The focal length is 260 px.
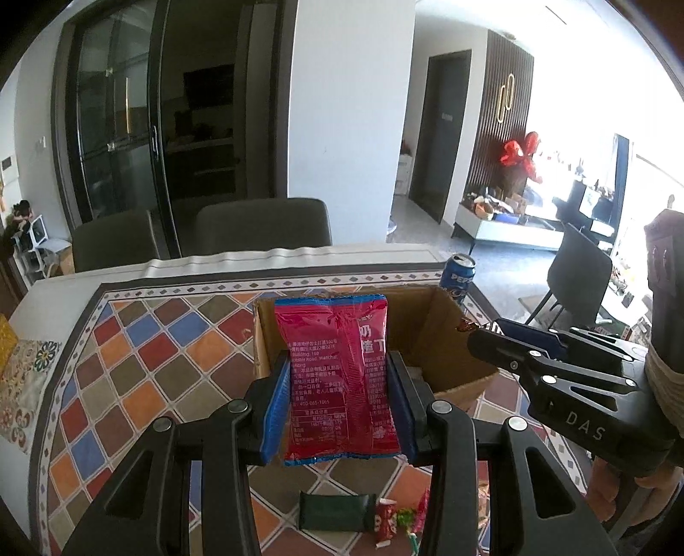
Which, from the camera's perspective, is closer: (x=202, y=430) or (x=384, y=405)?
(x=202, y=430)

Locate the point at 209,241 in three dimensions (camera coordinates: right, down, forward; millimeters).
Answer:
(-342, -132, 629)

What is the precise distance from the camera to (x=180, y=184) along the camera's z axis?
8.726 feet

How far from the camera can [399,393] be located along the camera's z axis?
9.1 centimetres

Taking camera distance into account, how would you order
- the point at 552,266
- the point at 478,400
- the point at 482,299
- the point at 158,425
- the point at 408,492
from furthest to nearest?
the point at 552,266 → the point at 482,299 → the point at 478,400 → the point at 408,492 → the point at 158,425

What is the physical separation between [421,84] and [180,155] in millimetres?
3168

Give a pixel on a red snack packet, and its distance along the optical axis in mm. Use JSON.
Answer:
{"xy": [338, 372], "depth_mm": 110}

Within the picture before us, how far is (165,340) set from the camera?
0.398 meters

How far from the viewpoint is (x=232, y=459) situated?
5.5cm

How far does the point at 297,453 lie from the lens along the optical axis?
101 mm

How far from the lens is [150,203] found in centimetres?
210.8

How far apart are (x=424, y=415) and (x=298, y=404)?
54 millimetres

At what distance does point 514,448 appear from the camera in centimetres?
5.3

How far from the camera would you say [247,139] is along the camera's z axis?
125.8 centimetres

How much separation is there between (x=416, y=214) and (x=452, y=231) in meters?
0.573

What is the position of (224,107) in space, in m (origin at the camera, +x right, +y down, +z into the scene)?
(-1.384, -2.217, 2.387)

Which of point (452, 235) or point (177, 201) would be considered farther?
point (177, 201)

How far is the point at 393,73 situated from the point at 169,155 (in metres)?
2.796
